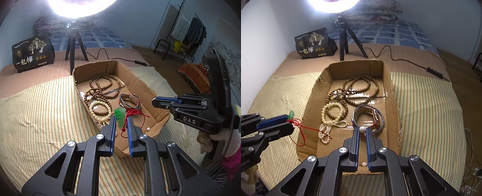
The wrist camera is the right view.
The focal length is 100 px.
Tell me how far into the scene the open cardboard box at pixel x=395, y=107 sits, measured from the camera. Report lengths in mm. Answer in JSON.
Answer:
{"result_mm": 176}
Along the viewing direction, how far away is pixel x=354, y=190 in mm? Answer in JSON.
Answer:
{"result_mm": 136}
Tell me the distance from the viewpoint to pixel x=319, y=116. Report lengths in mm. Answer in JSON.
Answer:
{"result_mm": 227}
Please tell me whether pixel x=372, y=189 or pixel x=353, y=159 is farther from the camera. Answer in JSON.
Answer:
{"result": "pixel x=372, y=189"}
